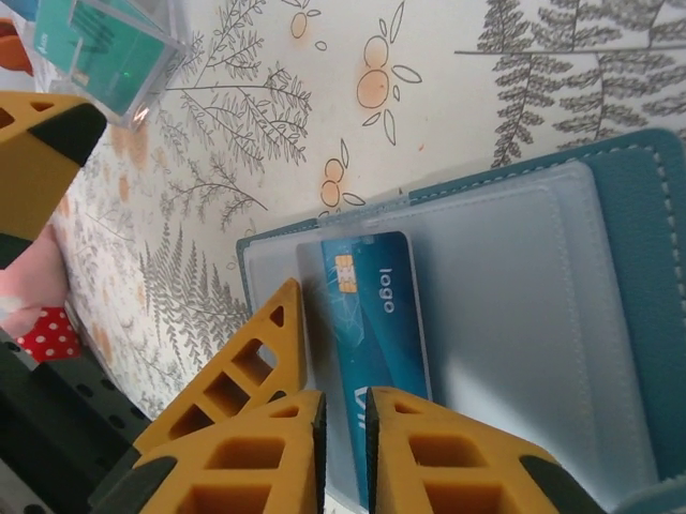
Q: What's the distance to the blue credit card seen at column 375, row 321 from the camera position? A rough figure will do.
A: About 11 cm
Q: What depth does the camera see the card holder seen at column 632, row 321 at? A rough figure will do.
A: About 8 cm
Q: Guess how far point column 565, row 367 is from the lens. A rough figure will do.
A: About 9 cm
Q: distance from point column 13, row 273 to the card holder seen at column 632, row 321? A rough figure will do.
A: About 60 cm
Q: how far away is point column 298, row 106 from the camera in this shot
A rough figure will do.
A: About 15 cm
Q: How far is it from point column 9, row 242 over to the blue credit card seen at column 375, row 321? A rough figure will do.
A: About 14 cm
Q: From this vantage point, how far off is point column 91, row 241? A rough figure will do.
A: About 42 cm
